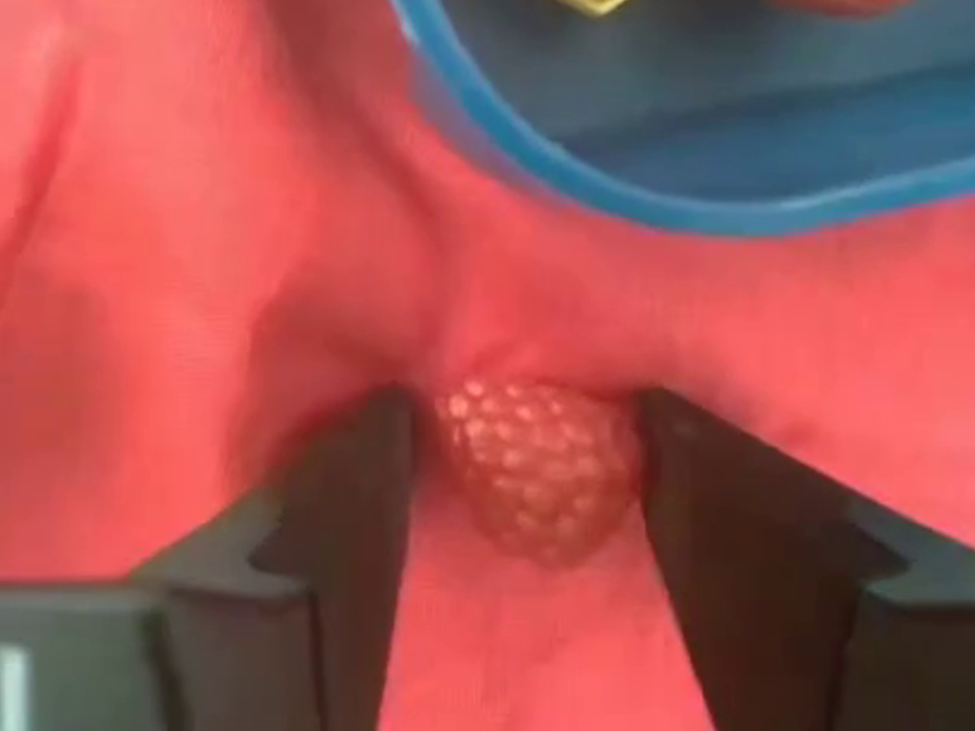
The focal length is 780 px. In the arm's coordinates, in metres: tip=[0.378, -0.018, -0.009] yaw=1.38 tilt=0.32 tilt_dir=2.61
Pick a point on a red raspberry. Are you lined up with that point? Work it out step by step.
Red raspberry: at (536, 462)
Spot straight below the gripper: (506, 431)
Error right in the picture ≈ 0.002 m
Error up in the picture ≈ -0.002 m
Picture right, in the arm's axes = (cos(yaw), sin(yaw)) = (cos(1.38), sin(1.38)) = (0.190, 0.982)
Picture up, in the arm's axes = (-sin(yaw), cos(yaw)) = (-0.982, 0.190)
Move = error right * picture right + error up * picture up = 0.002 * (0.190, 0.982) + (-0.002) * (-0.982, 0.190) = (0.002, 0.002) m
Target = tip + move = (0.378, -0.018) + (0.002, 0.002) = (0.380, -0.016) m
Distance to move = sqrt(0.002^2 + 0.002^2) = 0.003 m
Lined up (within 0.02 m)? 0.003 < 0.02, so yes
